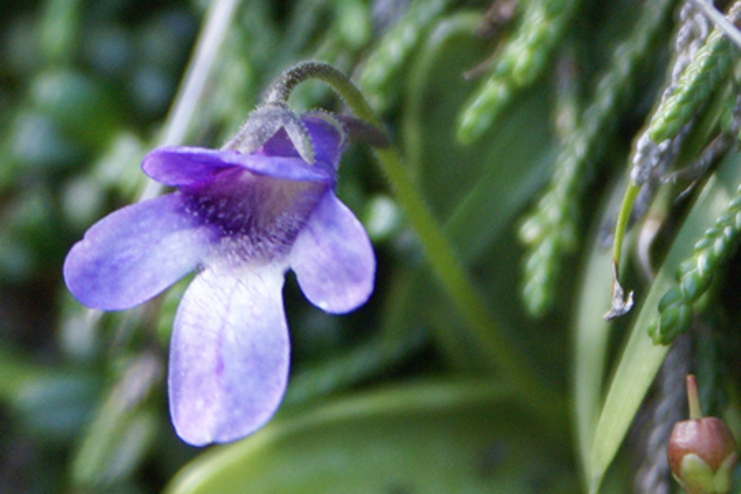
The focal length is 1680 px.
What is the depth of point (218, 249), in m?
0.094
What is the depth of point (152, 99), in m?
0.136
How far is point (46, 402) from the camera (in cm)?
12.9
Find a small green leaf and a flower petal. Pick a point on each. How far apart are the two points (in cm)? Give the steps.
Small green leaf: at (364, 488), depth: about 11.8 cm
Flower petal: at (228, 162), depth: about 8.5 cm
Difference in the image plane: about 2.0 cm
Depth difference = 11.8 - 8.5 = 3.3 cm
Straight-line distance = sqrt(difference in the image plane^2 + depth difference^2) = sqrt(2.0^2 + 3.3^2) = 3.9 cm
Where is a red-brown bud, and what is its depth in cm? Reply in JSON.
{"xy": [702, 456], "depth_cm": 8.8}
